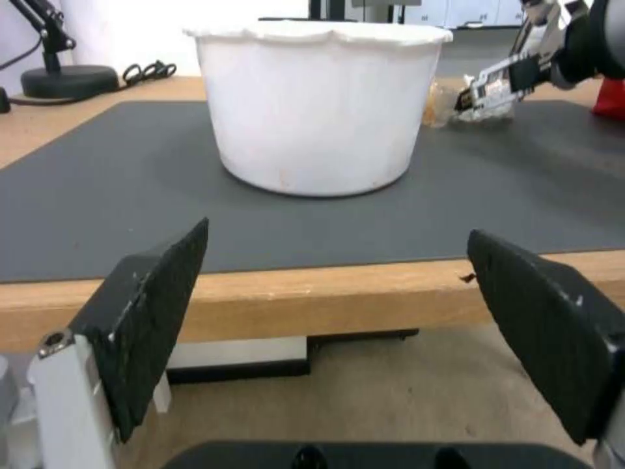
what's the real distance pixel x=398, y=210 to pixel x=429, y=104
Answer in a sentence.
Pixel x=398, y=210 and pixel x=429, y=104 sit about 21.4 cm from each other.

please estimate depth for pixel x=398, y=210
Answer in a sentence.
Pixel x=398, y=210 has a depth from the camera of 24.4 cm.

distance pixel x=127, y=89 and pixel x=483, y=41
Answer in a sentence.
distance from pixel x=127, y=89 to pixel x=483, y=41 is roughly 305.8 cm

the depth at pixel x=429, y=104? Answer in a sentence.
From the lens, pixel x=429, y=104 is about 40.6 cm away.

Work out how far pixel x=483, y=41 is from the camera's viewpoint. Answer in a sentence.
Pixel x=483, y=41 sits 276.9 cm from the camera.

Estimate how far from the lens pixel x=495, y=174 is. Answer in a sentence.
Along the camera's viewing axis, pixel x=495, y=174 is 29.8 cm out.

